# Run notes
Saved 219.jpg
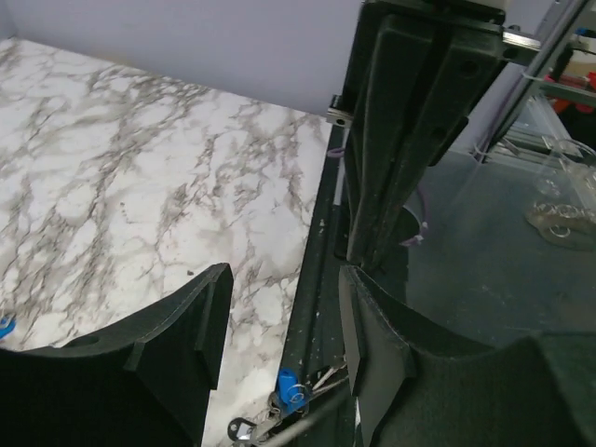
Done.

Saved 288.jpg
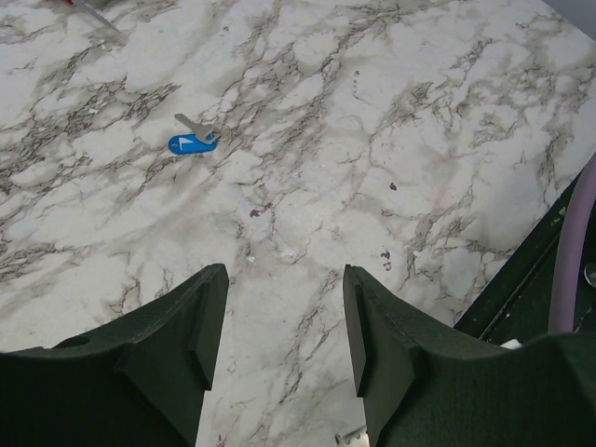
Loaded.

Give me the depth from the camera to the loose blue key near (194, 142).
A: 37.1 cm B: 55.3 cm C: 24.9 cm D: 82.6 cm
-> A: 37.1 cm
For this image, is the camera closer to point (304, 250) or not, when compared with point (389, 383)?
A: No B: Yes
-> A: No
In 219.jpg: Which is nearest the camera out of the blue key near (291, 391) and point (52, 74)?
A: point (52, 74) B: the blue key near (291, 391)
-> B: the blue key near (291, 391)
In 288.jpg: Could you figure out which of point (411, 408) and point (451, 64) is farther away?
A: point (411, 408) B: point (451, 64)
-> B: point (451, 64)
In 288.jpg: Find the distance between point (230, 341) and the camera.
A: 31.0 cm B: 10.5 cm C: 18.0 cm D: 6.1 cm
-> A: 31.0 cm
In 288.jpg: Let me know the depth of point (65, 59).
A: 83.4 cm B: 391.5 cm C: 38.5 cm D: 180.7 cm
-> C: 38.5 cm
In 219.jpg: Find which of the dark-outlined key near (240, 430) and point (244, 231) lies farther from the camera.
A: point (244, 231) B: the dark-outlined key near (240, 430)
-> A: point (244, 231)
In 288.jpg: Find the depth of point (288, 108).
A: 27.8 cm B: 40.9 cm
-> B: 40.9 cm
